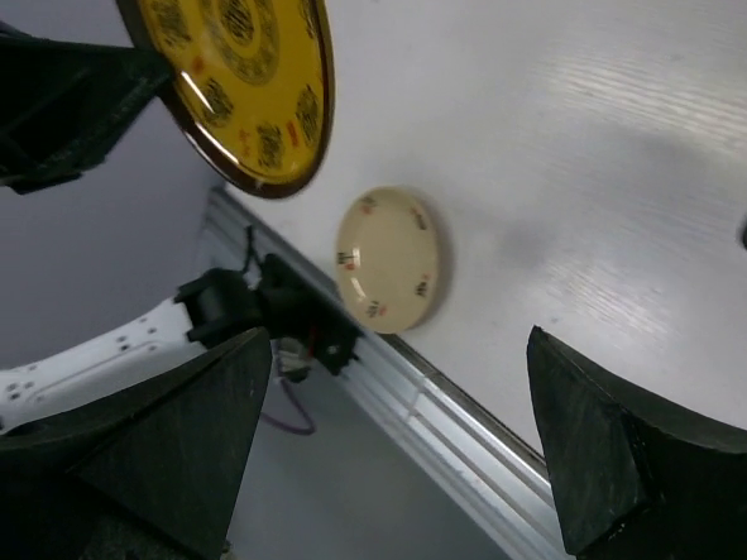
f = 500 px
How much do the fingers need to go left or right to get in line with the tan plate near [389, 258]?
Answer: left 23 mm
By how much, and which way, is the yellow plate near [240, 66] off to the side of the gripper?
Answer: left 71 mm
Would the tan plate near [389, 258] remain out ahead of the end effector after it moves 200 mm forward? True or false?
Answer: true
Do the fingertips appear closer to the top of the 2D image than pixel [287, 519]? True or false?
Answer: true
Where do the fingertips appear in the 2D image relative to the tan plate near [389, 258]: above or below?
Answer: below
